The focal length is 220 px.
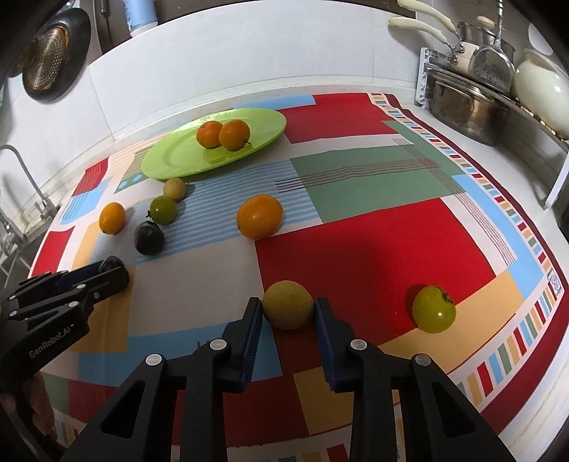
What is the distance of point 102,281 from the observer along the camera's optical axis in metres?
0.12

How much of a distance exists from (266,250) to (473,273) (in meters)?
0.17

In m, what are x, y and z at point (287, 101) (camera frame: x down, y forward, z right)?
(-0.276, 0.358, -0.001)

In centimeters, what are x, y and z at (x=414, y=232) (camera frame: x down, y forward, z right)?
(-1.0, 15.9, 10.4)

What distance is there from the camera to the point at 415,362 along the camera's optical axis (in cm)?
6.1

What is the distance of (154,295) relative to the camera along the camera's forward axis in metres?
0.14

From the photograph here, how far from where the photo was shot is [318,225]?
172mm

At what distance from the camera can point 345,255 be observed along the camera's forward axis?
152 millimetres

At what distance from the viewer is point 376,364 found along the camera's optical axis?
2.45 inches

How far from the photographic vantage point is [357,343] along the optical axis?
74 millimetres

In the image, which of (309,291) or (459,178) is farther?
(459,178)

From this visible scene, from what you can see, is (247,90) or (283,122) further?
(247,90)

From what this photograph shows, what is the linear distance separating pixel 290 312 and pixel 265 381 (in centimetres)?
4.4

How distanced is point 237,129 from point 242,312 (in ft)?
0.68

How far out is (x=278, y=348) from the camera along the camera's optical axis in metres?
0.12

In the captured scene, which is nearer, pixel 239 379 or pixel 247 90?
pixel 239 379

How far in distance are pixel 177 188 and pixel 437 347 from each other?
25.7 centimetres

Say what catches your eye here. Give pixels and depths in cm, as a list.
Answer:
- yellow fruit (288,304): 10.9 cm
- yellow-green tomato (434,308): 9.8 cm
